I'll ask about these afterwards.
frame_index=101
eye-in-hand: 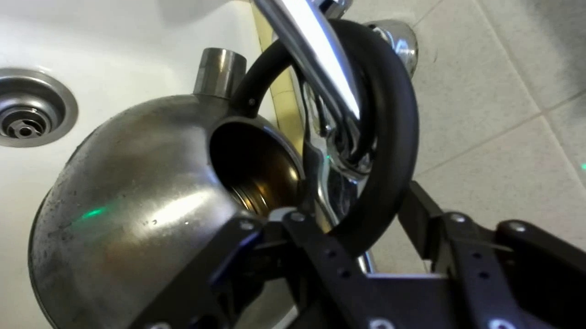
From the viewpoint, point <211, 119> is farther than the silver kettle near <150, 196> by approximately 3.5 cm.
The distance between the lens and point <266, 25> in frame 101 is 43.5 cm.
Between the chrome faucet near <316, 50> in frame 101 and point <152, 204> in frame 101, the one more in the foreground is the chrome faucet near <316, 50> in frame 101.
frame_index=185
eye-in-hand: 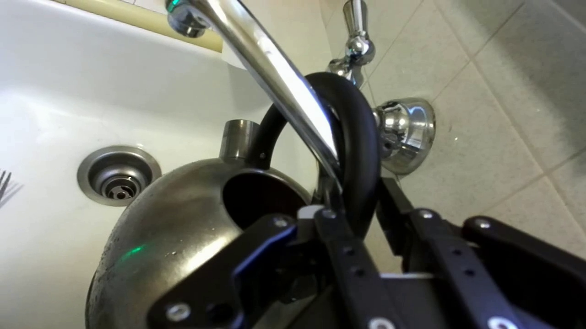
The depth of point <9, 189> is 42.6 cm.
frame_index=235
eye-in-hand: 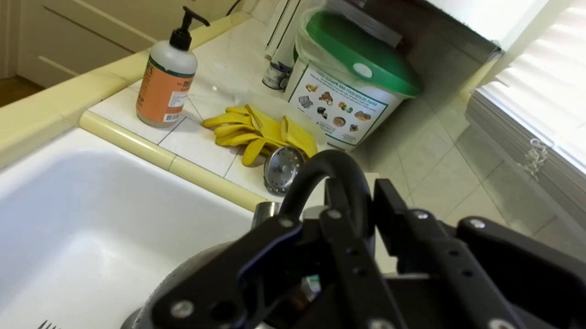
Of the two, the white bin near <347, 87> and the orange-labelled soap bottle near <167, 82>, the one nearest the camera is the orange-labelled soap bottle.
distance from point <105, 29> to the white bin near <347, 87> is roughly 143.3 cm
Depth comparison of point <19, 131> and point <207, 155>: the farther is point <207, 155>.
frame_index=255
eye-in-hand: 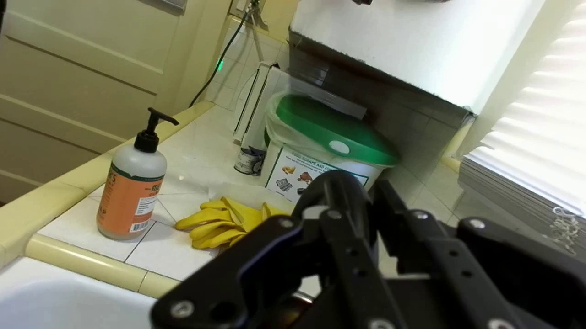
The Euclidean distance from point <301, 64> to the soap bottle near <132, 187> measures 99.7 cm.
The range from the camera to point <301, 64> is 129.6 cm.
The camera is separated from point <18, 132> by 153.0 cm.
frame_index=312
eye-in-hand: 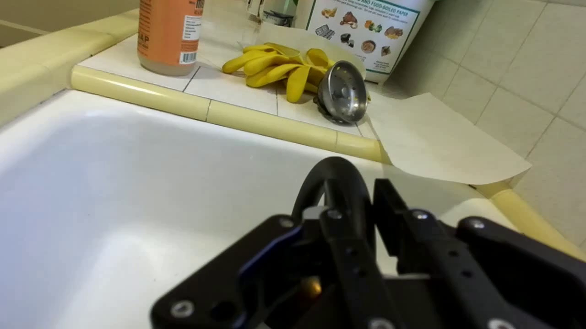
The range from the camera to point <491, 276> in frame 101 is 8.7 cm.
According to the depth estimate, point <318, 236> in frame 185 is 11.3 cm from the camera.
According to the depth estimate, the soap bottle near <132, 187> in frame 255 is 42.2 cm from the camera.
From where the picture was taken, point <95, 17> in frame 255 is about 140.0 cm away.
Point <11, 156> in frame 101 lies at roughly 36.9 cm from the camera.
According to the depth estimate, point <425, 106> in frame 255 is 68.6 cm from the camera.
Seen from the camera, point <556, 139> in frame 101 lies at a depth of 18.2 cm.
